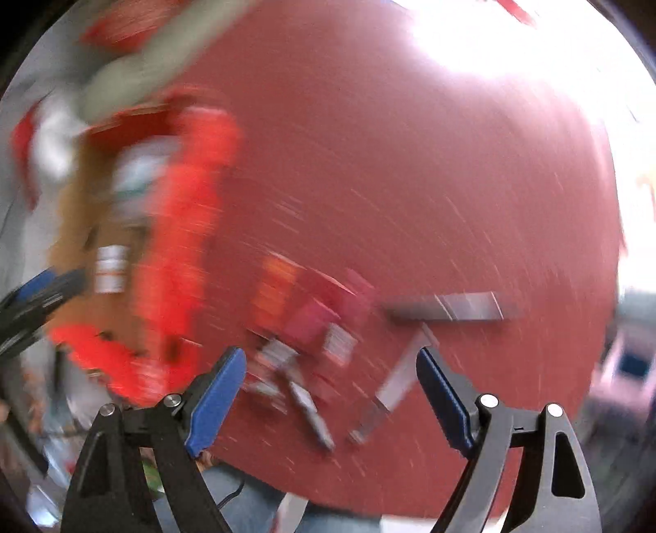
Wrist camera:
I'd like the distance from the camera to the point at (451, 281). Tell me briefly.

Somewhere near 19.1 centimeters.

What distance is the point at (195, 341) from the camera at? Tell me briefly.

Close to 21.7 centimeters.

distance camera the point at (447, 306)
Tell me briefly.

It's 19.2 centimeters away.

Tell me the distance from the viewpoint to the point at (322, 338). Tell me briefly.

20.3 centimeters or so.

